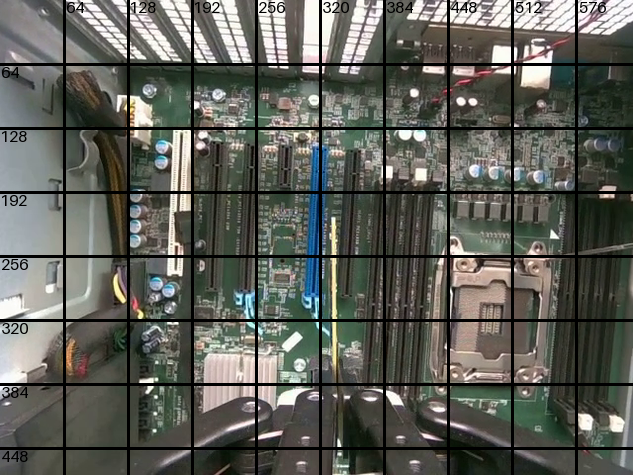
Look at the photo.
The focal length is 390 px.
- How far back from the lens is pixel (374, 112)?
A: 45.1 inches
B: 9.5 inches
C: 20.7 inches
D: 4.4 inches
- B: 9.5 inches
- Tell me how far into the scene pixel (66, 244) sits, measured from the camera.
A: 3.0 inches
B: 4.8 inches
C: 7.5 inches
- C: 7.5 inches
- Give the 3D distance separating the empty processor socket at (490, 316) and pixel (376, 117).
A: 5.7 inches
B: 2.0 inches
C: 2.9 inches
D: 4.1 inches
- A: 5.7 inches
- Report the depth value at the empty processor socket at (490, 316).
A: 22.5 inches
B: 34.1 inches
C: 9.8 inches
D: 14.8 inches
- C: 9.8 inches
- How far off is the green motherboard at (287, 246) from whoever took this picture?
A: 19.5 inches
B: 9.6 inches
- B: 9.6 inches
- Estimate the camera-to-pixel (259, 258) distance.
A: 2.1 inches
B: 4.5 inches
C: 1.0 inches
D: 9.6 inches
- D: 9.6 inches
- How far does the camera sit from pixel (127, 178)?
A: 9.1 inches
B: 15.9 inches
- A: 9.1 inches
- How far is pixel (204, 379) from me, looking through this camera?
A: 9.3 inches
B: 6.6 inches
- A: 9.3 inches
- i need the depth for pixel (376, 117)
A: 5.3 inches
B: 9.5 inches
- B: 9.5 inches
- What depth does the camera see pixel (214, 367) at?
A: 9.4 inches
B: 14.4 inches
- A: 9.4 inches
